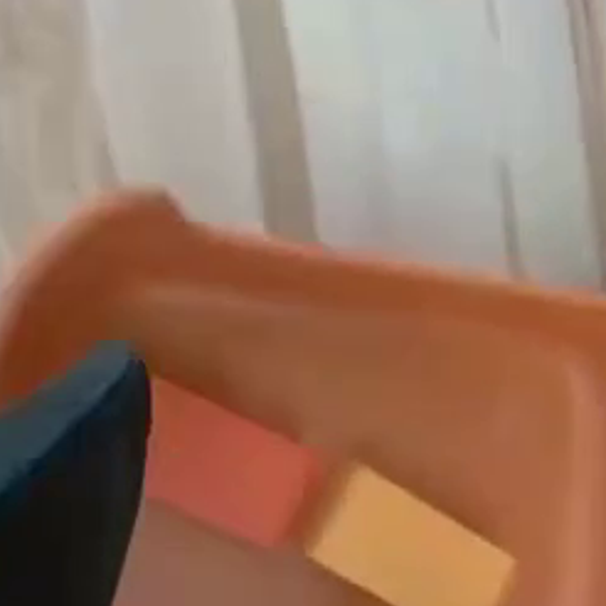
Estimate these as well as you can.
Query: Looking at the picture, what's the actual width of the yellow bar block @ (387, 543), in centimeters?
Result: 2.9 cm.
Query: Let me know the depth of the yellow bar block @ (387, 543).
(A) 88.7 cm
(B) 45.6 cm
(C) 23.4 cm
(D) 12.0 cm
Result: C
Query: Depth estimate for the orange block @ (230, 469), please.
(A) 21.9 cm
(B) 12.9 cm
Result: A
